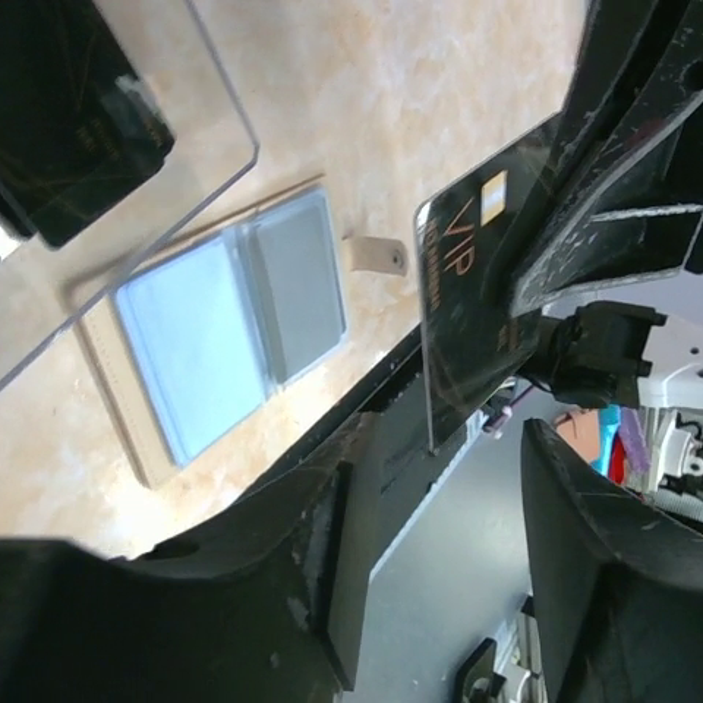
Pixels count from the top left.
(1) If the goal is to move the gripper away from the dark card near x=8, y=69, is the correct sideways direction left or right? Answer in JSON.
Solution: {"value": "right"}
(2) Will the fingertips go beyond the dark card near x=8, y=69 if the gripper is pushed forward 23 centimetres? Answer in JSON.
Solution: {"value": true}
